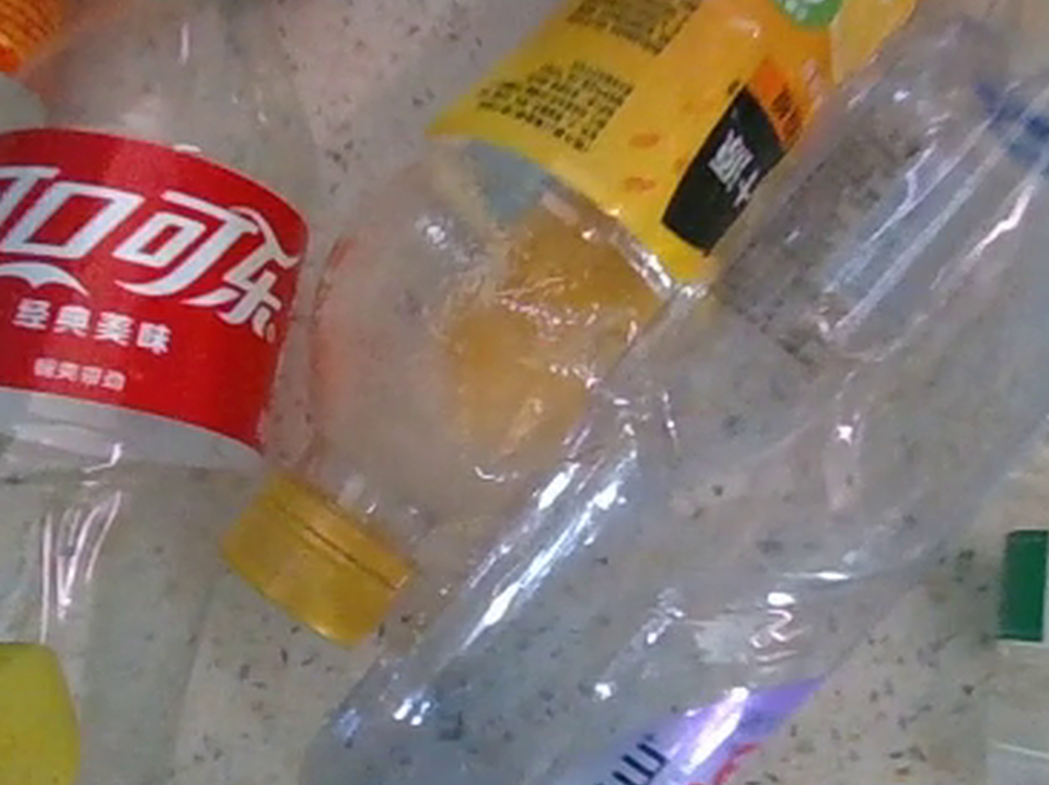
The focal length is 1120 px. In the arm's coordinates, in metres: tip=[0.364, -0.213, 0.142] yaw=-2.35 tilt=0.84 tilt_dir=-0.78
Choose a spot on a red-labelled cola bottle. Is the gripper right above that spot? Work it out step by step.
Red-labelled cola bottle: at (113, 287)
Where the gripper would land: (603, 715)
Error right in the picture ~ -0.079 m
Error up in the picture ~ 0.064 m
Picture right, in the arm's axes = (cos(yaw), sin(yaw)) = (cos(-2.35), sin(-2.35)) = (-0.703, -0.711)
Picture up, in the arm's axes = (-sin(yaw), cos(yaw)) = (0.711, -0.703)
Move = error right * picture right + error up * picture up = -0.079 * (-0.703, -0.711) + 0.064 * (0.711, -0.703) = (0.101, 0.011) m
Target = tip + move = (0.364, -0.213) + (0.101, 0.011) = (0.465, -0.202) m
Length of the move = sqrt(0.101**2 + 0.011**2) = 0.102 m
Lined up (within 0.02 m)? 0.102 >= 0.02, so no
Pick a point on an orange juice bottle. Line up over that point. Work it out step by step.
Orange juice bottle: at (643, 101)
Where the gripper would land: (603, 715)
Error right in the picture ~ 0.007 m
Error up in the picture ~ 0.097 m
Picture right, in the arm's axes = (cos(yaw), sin(yaw)) = (cos(-2.35), sin(-2.35)) = (-0.703, -0.711)
Picture up, in the arm's axes = (-sin(yaw), cos(yaw)) = (0.711, -0.703)
Move = error right * picture right + error up * picture up = 0.007 * (-0.703, -0.711) + 0.097 * (0.711, -0.703) = (0.064, -0.073) m
Target = tip + move = (0.364, -0.213) + (0.064, -0.073) = (0.428, -0.286) m
Length of the move = sqrt(0.064**2 + (-0.073)**2) = 0.097 m
Lined up before moving (within 0.02 m)? 0.097 >= 0.02, so no
